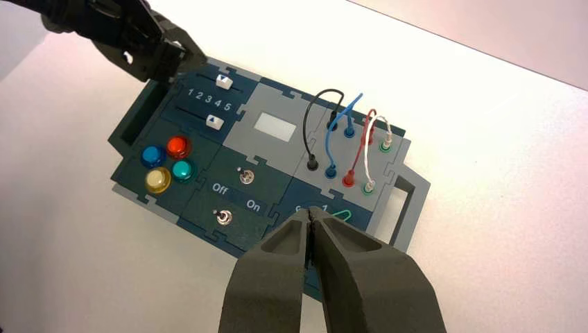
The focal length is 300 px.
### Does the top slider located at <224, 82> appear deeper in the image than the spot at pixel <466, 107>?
No.

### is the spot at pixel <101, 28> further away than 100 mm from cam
Yes.

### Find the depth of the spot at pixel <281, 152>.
356 mm.

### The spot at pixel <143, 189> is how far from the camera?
355 mm.

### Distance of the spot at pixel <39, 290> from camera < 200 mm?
No.

